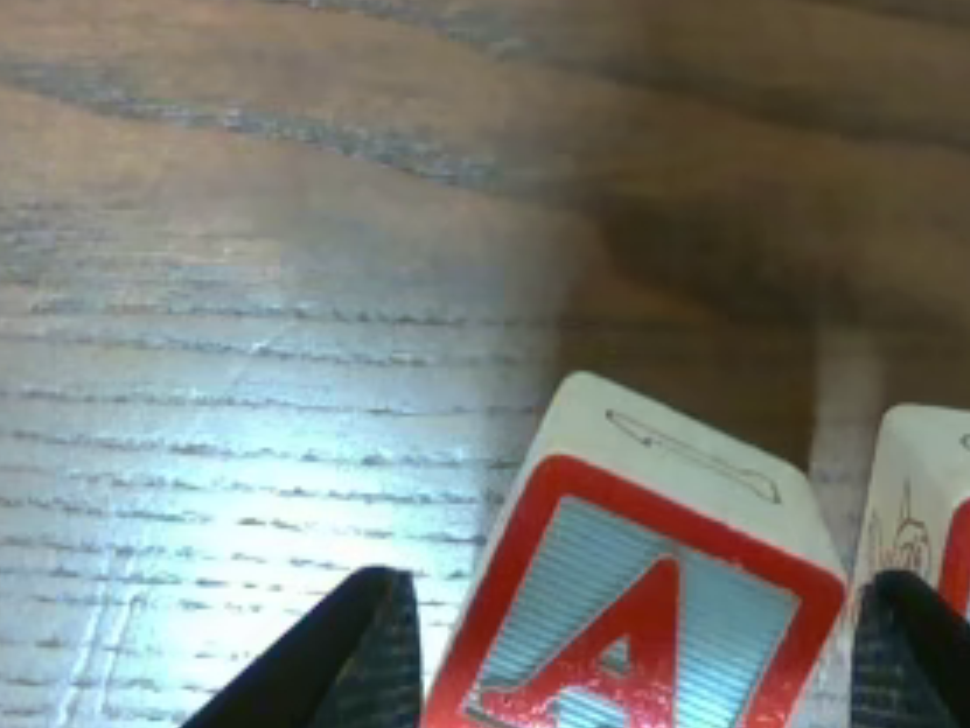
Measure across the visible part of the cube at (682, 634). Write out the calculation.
True span ≈ 2.9 cm
Edge pixels: (492, 549), (802, 688)
Span in the image = √((802 - 492)² + (688 - 549)²) = 340 px
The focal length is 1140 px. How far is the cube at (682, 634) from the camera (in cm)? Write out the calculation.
Distance = focal length · true span / span in the image = 1140 · 2.9 / 340 = 9.7 cm
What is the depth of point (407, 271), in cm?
12.6
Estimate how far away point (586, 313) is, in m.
0.13
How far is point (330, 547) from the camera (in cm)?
12.9
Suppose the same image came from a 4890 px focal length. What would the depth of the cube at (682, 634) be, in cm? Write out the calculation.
Distance = focal length · true span / span in the image = 4890 · 2.9 / 340 = 41.7 cm
